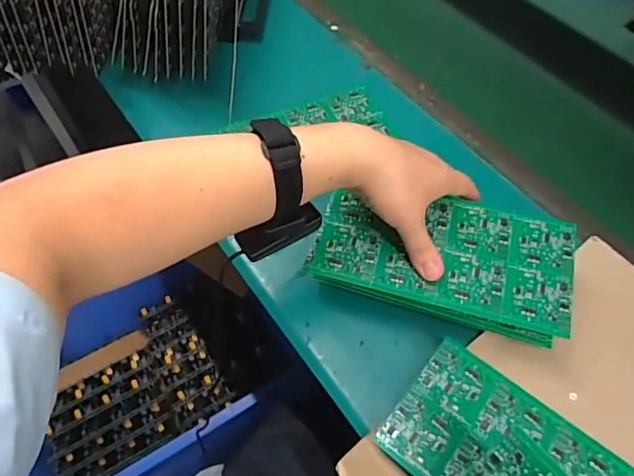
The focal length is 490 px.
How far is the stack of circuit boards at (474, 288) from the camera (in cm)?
45.4
